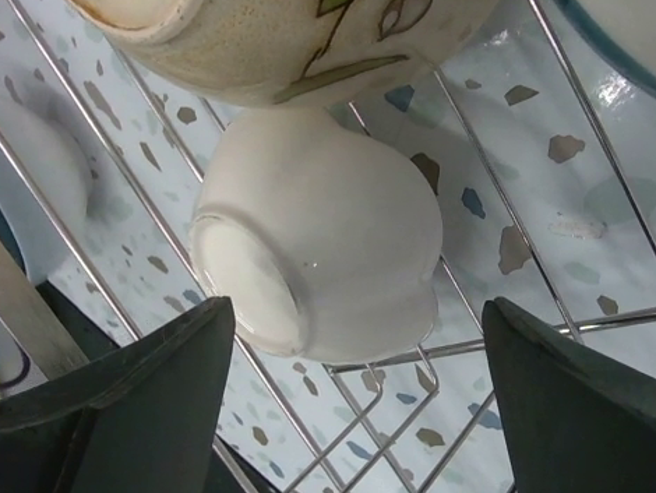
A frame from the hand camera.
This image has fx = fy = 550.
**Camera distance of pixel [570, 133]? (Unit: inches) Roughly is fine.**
6 in.

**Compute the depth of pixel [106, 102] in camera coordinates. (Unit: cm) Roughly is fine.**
29 cm.

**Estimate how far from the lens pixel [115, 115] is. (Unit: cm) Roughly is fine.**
30 cm.

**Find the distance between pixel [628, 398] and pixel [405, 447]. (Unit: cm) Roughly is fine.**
23 cm.

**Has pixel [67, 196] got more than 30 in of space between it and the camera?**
No.

